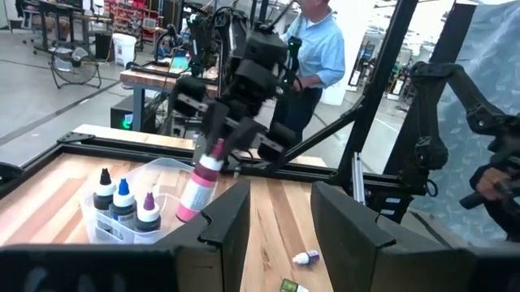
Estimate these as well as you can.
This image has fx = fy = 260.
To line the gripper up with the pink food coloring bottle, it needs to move 9.5 centimetres to the left.
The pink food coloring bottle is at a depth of 34.5 centimetres.
